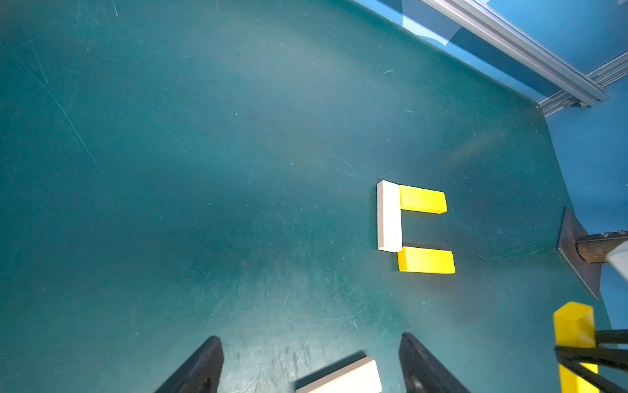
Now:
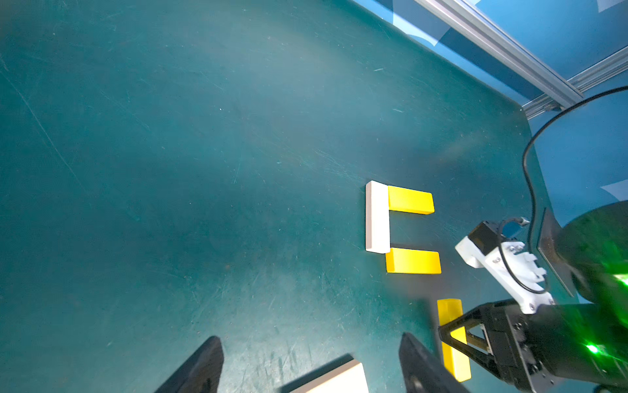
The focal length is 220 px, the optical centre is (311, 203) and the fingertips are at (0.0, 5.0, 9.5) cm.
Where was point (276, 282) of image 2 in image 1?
[290, 279]
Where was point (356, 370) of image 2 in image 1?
[368, 367]
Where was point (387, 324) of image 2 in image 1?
[399, 323]
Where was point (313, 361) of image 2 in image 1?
[327, 357]
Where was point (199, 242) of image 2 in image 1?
[218, 240]
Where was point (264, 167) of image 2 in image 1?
[278, 168]
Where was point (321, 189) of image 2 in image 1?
[332, 189]
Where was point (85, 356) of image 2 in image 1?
[115, 344]
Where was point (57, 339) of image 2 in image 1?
[91, 327]
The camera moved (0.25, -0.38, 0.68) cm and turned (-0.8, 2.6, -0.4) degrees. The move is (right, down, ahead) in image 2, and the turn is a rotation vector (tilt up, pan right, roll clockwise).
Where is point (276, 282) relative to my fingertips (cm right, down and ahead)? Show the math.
Match in image 1: (290, 279)
Lens distortion: small
With the camera's turn undone = (290, 279) rotated by (0.8, -2.6, 0.4) degrees = (279, 276)
Parallax in y = 276 - 282 = -6 px, too small to triangulate
Estimated depth ≈ 22.1 cm
Right of the camera ≈ -3.5 cm
Down from the camera ≈ 7.4 cm
Offset = (right, down, depth) - fingertips = (-3.5, 7.4, 22.1) - (0.0, 5.0, 9.5) = (-3.5, 2.4, 12.6) cm
Between the fingers? no
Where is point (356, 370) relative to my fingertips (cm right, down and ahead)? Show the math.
Match in image 1: (368, 367)
Lens distortion: small
With the camera's turn undone = (368, 367) rotated by (0.8, -2.6, 0.4) degrees = (356, 361)
Parallax in y = 361 - 370 = -9 px, too small to triangulate
Estimated depth ≈ 22.4 cm
Right of the camera ≈ 4.6 cm
Down from the camera ≈ 15.9 cm
Offset = (right, down, depth) - fingertips = (4.6, 15.9, 22.4) - (0.0, 5.0, 9.5) = (4.6, 10.9, 12.9) cm
Between the fingers? no
